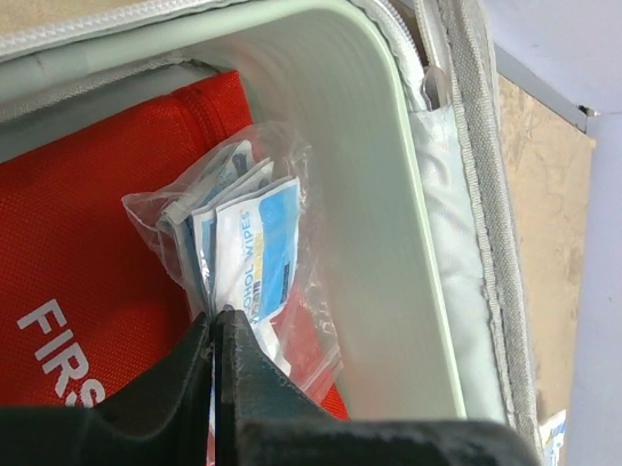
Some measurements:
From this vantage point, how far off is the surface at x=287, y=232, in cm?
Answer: I'd say 16.5 centimetres.
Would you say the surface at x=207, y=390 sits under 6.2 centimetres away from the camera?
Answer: nope
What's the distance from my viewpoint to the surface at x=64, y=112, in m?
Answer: Depth: 0.144 metres.
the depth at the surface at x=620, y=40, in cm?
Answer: Estimated at 43.8 centimetres.
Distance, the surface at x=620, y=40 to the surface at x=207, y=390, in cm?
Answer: Estimated: 47.5 centimetres.
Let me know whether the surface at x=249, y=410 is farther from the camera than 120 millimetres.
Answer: nope
